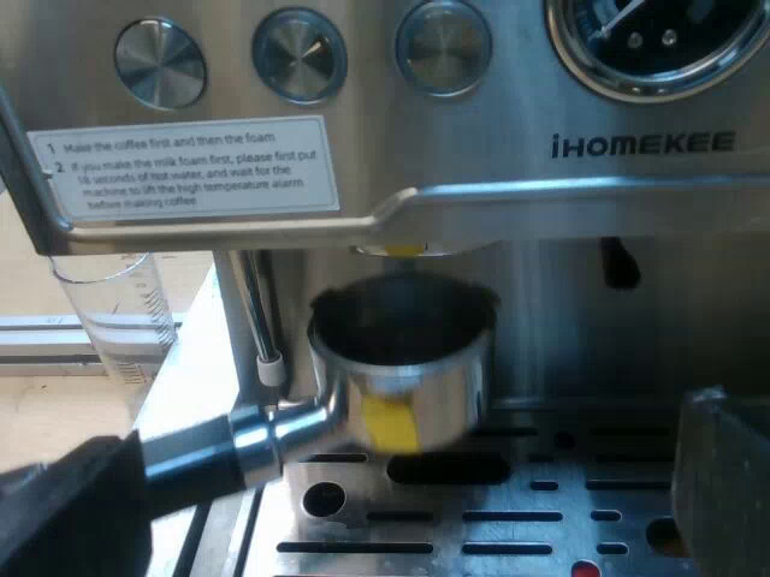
Prompt: How does the steam wand compare with the instruction label in distance from the camera? Pick closer or farther.
(a) closer
(b) farther
Response: b

Prompt: To end up at the instruction label, does the drip tray @ (505, 517) have to move farther from the camera or closer to it?
(a) closer
(b) farther
Response: a

Prompt: Which way across the photo must the instruction label be dragged so that it reaches the drip tray @ (505, 517)? Pick right or left.
(a) left
(b) right
Response: b

Prompt: Would a person carrying the steam wand over to the gauge have to move it toward the right or the left side of the photo?
(a) left
(b) right
Response: b

Prompt: Getting the gauge to the dark handle means moving it which way on screen, right or left?
(a) right
(b) left
Response: b

